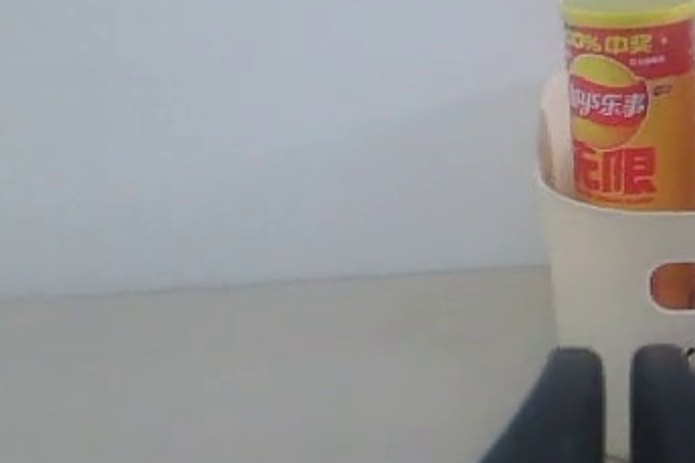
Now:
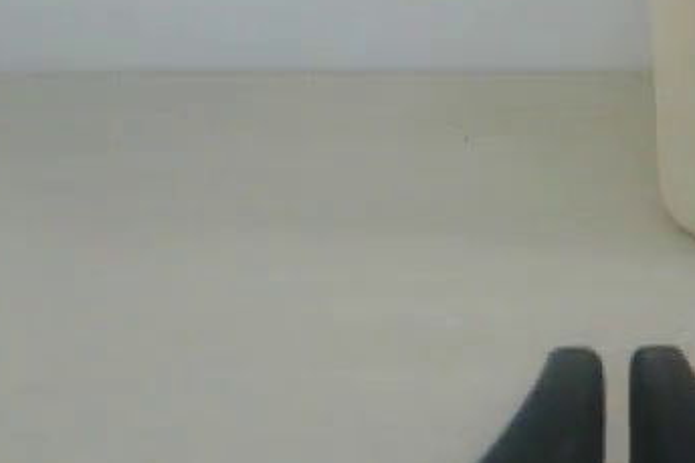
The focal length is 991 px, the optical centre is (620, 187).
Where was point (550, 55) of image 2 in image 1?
[453, 255]
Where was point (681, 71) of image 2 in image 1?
[578, 296]
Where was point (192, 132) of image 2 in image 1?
[77, 365]
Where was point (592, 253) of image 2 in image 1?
out of view
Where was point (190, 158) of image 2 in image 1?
[74, 397]
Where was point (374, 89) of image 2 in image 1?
[272, 302]
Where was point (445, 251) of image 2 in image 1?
out of view
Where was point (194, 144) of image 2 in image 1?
[79, 379]
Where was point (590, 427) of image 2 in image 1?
on the gripper
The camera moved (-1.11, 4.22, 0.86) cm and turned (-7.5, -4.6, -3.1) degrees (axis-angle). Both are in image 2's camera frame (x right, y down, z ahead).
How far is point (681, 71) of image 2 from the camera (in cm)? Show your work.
Match in image 1: (578, 296)
Lens distortion: small
Corrected for the turn = (578, 296) rotated by (7.5, 4.6, 3.1) degrees = (655, 166)
Parallax in y = 166 - 71 = 95 px
Pixels from centre = 166 - 187 = -21 px
Depth = (focal length * move down - pixels from centre * move ahead) / parallax = (991 * 4.22 - (-21) * 0.86) / 95 = (4182.02 - (-18.06)) / 95 = 4200.08 / 95 = 44.2 cm
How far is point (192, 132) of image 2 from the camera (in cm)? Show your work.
Match in image 1: (77, 365)
Lens distortion: too large to triangulate
Estimated depth ≈ 61.4 cm
